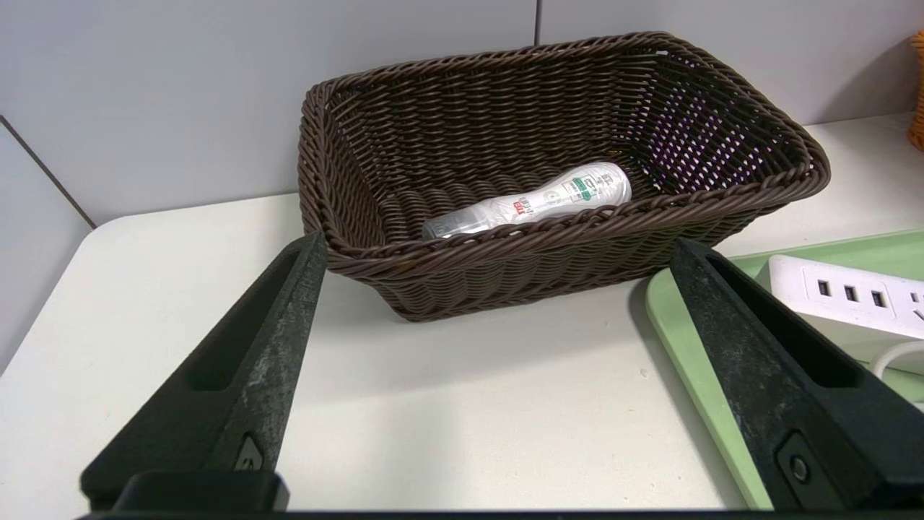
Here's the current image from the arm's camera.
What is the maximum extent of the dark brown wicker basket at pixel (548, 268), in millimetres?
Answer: Somewhere around 297 mm.
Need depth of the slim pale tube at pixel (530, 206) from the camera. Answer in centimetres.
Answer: Roughly 31.6 cm from the viewpoint.
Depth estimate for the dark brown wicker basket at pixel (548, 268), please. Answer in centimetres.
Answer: It's roughly 28.5 cm from the lens.
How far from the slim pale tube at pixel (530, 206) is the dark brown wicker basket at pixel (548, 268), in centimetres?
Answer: They're about 5.2 cm apart.
